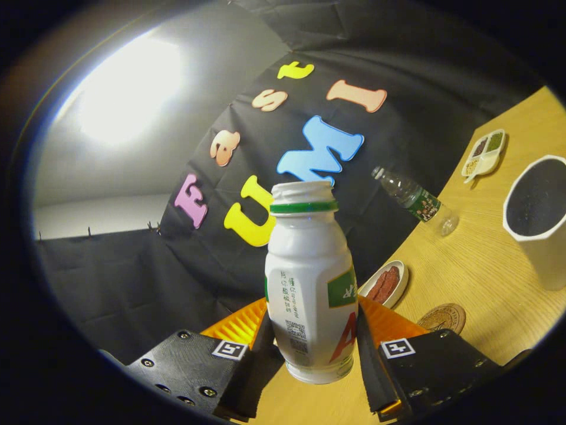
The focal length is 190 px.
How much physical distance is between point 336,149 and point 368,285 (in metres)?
0.639

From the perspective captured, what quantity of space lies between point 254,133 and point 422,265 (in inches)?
41.02

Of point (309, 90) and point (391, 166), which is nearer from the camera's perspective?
point (391, 166)

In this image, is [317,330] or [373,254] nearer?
[317,330]

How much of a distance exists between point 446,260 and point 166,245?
136.8cm

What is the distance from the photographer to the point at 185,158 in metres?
1.322

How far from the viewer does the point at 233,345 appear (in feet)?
0.210

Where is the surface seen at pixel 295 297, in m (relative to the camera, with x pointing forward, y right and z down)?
(0.088, 0.005, 0.048)

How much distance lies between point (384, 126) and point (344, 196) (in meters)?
0.414

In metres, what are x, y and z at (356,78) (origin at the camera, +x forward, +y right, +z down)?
(0.742, 0.341, -0.835)

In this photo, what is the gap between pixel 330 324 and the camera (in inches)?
3.38

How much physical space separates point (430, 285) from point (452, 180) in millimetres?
403

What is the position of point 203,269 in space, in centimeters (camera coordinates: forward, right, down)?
(99.1, -46.5, 35.6)

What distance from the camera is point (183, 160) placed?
1326mm

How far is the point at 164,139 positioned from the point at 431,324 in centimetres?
167.2

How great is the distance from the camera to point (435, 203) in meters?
0.284

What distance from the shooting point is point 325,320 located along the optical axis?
8.5cm

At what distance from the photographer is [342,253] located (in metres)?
0.094

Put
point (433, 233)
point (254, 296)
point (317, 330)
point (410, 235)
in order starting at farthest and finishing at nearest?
point (254, 296) → point (410, 235) → point (433, 233) → point (317, 330)

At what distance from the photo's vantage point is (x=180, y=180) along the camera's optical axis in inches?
48.54

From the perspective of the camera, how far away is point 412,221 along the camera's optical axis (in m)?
0.604

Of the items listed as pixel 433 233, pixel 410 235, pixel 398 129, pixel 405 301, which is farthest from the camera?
pixel 398 129

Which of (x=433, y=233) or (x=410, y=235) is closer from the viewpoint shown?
(x=433, y=233)
